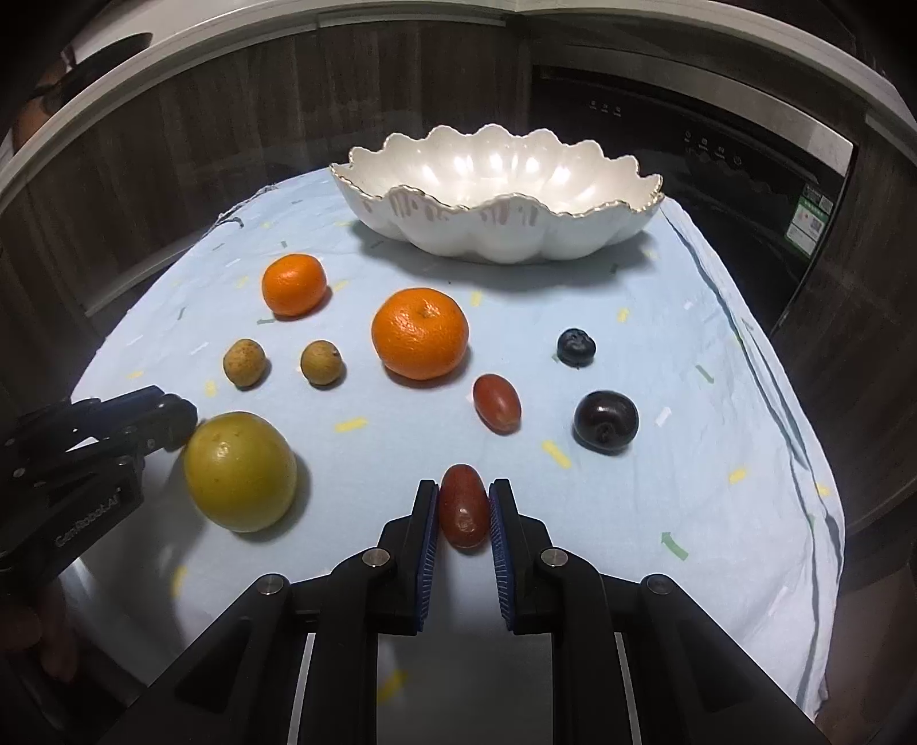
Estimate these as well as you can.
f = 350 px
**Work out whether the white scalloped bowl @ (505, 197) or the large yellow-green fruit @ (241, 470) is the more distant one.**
The white scalloped bowl is the farther one.

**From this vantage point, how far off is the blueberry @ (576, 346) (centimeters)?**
Around 17.7 cm.

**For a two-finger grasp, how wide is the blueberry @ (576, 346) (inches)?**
0.8 in wide.

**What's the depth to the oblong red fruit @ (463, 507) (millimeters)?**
Its depth is about 112 mm.

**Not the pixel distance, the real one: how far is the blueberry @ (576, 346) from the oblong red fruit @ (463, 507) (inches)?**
approx 4.2 in

